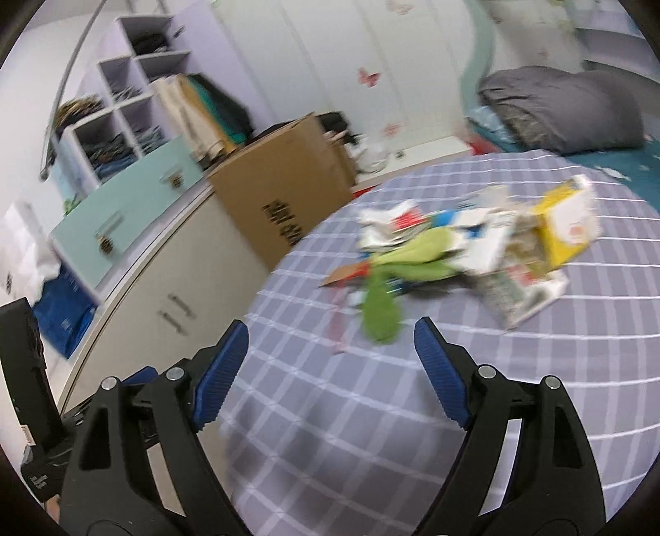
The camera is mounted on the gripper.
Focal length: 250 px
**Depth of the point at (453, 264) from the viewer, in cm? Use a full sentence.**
Along the camera's viewing axis, the point at (453, 264) is 19.2 cm out.

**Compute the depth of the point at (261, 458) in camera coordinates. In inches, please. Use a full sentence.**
Looking through the camera, the point at (261, 458) is about 5.9 in away.

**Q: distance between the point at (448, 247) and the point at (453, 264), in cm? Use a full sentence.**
The point at (453, 264) lies at a distance from the point at (448, 247) of about 1.5 cm.

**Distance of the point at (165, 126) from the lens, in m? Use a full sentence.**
The estimated depth of the point at (165, 126) from the camera is 0.894 m.

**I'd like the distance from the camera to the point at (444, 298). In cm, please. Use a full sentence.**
Seen from the camera, the point at (444, 298) lies at a depth of 20.5 cm.

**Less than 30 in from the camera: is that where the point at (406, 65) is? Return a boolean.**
False

